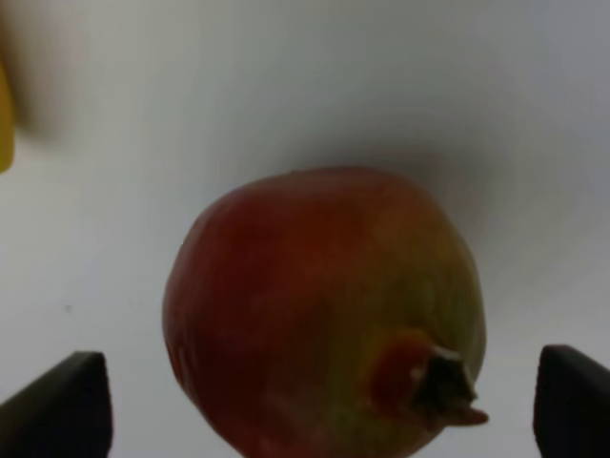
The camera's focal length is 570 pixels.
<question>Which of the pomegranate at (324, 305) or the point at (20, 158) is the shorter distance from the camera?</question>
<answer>the pomegranate at (324, 305)</answer>
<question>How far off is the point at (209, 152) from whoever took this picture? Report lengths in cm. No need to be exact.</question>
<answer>17 cm</answer>
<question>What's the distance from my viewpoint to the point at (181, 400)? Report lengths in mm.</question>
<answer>211 mm</answer>
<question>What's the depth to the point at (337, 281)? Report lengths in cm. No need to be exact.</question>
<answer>11 cm</answer>
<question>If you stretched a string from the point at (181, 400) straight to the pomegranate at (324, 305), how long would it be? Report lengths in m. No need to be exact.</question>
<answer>0.12 m</answer>
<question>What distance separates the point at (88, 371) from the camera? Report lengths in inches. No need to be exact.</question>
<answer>4 in</answer>
